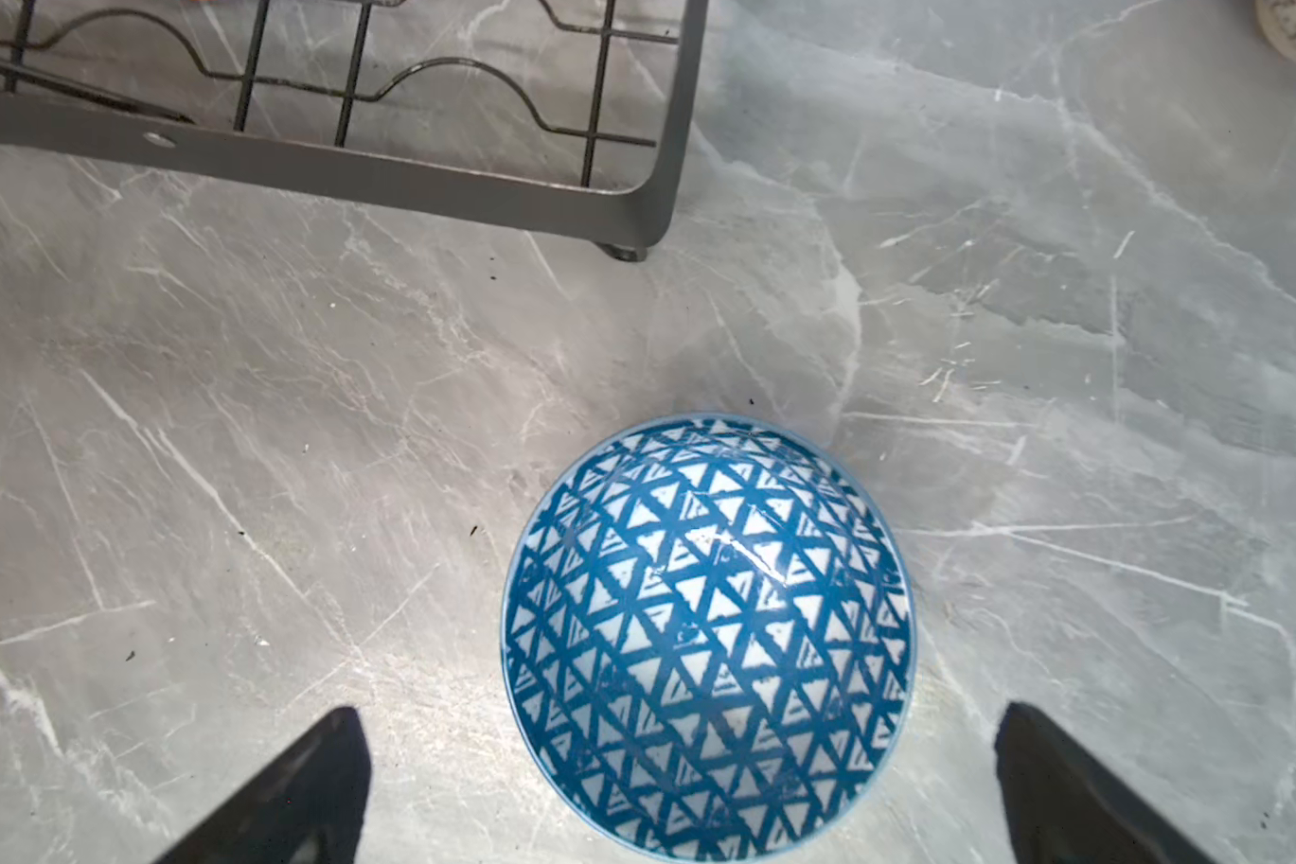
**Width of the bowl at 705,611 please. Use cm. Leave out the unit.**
11.6

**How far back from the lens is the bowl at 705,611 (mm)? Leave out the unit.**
176

